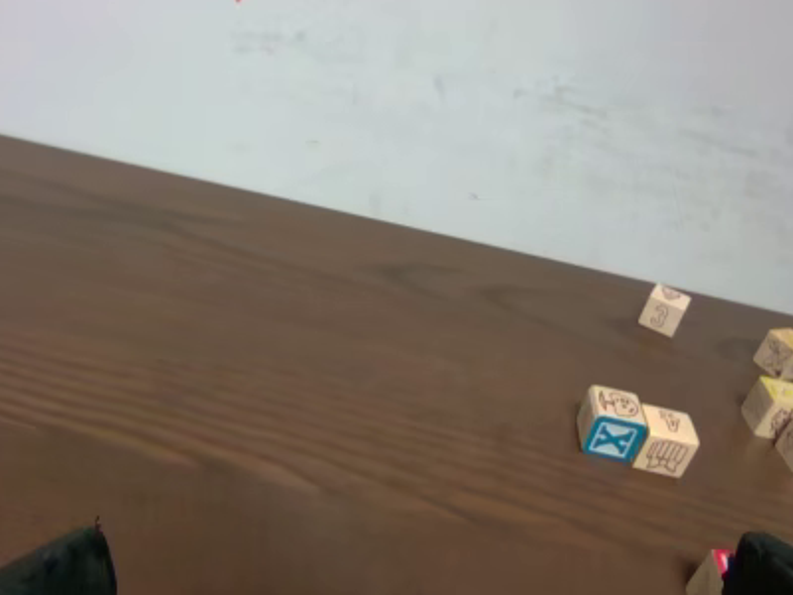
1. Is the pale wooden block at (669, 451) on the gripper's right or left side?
right
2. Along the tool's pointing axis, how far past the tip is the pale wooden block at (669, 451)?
0.236 meters
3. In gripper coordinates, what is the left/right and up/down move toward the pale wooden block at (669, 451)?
right 0.144 meters, down 0.151 meters
